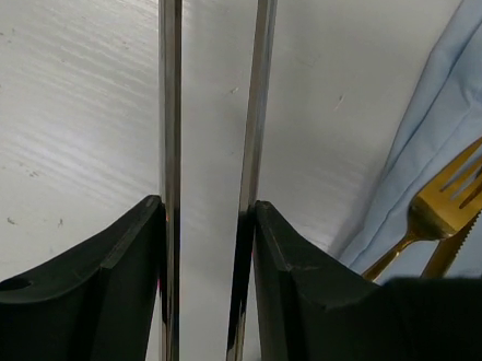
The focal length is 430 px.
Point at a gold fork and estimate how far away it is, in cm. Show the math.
Pixel: (439, 210)
Edge pixels: (417, 193), (456, 232)
Size in the image = √((456 - 417)² + (232 - 193)²) = 55 px
Actual size ≈ 2.4 cm
Depth = focal length × actual size / size in the image = 430 × 2.4 / 55 = 18.8 cm
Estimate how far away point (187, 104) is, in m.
0.200
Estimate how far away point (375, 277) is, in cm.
21.7
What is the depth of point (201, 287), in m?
0.231
